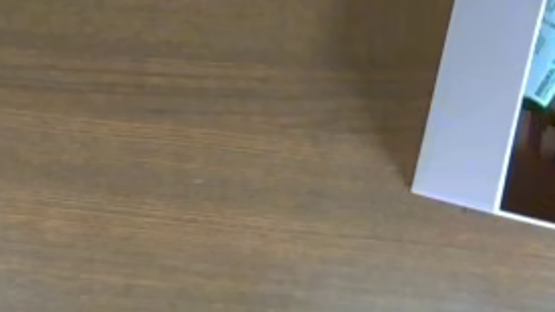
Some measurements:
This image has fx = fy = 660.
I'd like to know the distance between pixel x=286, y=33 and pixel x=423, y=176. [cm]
approx 11.5 cm
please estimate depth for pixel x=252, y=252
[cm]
Pixel x=252, y=252 sits about 39.6 cm away.
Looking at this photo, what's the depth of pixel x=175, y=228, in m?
Its depth is about 0.386 m.
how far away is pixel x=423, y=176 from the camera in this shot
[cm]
It's roughly 40.1 cm from the lens.
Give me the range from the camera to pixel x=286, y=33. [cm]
That's 39.4 cm.
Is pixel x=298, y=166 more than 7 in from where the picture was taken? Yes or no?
yes
